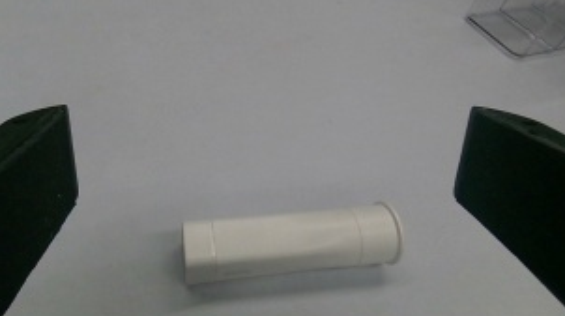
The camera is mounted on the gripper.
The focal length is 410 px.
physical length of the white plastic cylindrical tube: 8.9 centimeters
